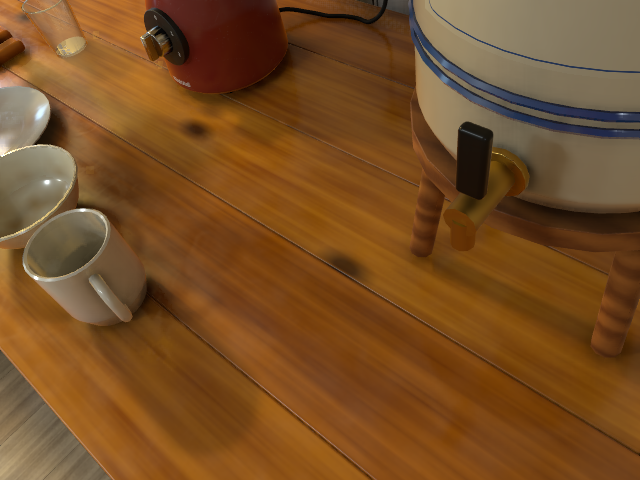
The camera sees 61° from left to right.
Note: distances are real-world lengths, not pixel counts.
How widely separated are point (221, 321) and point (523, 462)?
278 mm

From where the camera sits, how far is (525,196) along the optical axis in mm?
314

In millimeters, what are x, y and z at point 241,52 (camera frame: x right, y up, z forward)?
(-97, 231, 668)

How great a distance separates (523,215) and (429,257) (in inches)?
7.72

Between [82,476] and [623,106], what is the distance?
1.517 m

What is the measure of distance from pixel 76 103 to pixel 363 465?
0.630 metres

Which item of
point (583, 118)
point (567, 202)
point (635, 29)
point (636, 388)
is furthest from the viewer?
point (636, 388)

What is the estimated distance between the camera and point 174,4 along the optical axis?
0.625m

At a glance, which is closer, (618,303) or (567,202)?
(567,202)

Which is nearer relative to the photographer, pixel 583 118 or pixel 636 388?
pixel 583 118

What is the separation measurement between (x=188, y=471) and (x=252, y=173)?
12.68 inches

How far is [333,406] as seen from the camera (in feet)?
1.442

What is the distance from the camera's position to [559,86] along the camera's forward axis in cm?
24.3

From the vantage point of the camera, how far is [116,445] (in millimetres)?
451

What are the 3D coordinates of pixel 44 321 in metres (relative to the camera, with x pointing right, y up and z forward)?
(-0.275, -0.081, 0.541)

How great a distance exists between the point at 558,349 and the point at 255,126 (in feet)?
1.386

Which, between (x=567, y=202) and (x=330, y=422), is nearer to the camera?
(x=567, y=202)

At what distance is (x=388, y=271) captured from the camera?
1.668 ft

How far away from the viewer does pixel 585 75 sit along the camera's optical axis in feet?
0.766

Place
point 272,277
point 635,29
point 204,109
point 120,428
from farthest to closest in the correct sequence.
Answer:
point 204,109
point 272,277
point 120,428
point 635,29

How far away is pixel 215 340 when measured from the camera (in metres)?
0.495

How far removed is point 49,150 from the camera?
622mm

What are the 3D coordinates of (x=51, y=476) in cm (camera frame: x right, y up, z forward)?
(-69.3, -61.0, 139.8)
